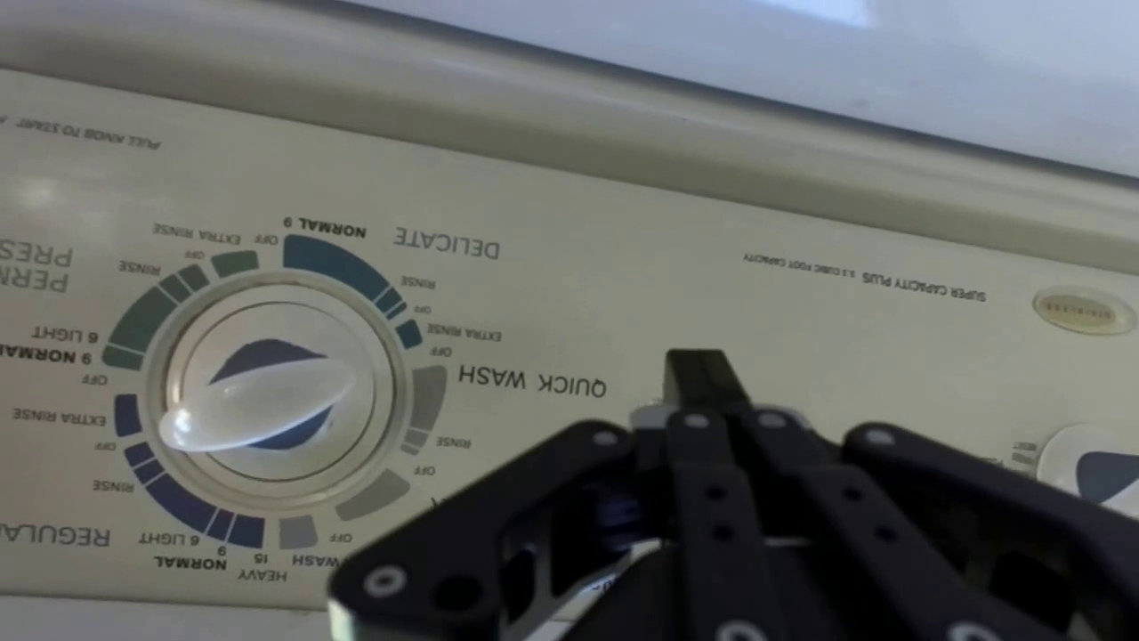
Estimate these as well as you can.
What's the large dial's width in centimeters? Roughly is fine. 9
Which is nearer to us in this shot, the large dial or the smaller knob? large dial
